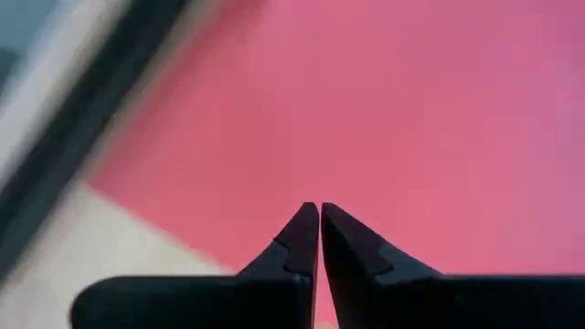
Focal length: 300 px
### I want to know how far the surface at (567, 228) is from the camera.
Roughly 22.8 centimetres from the viewpoint.

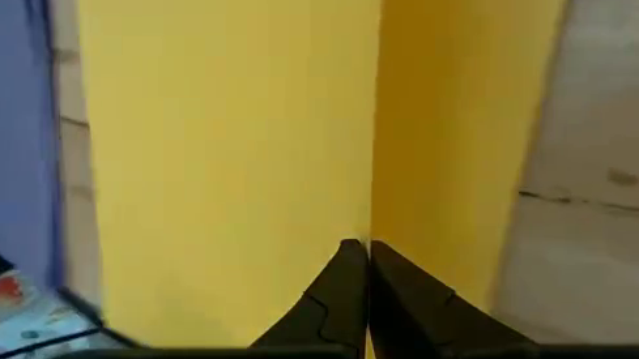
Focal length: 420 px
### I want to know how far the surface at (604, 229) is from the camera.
Roughly 11.1 centimetres from the viewpoint.

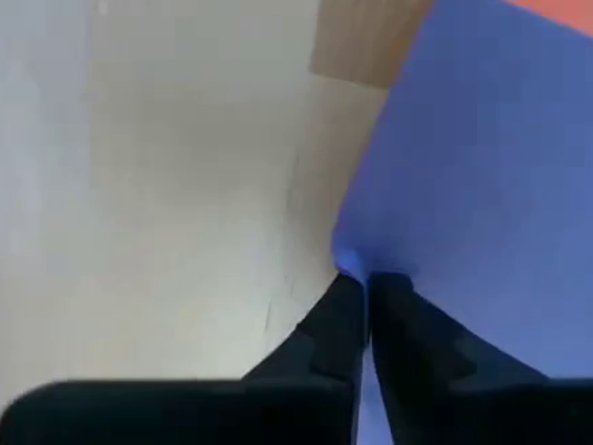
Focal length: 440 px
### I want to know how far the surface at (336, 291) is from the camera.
Roughly 8.9 centimetres from the viewpoint.

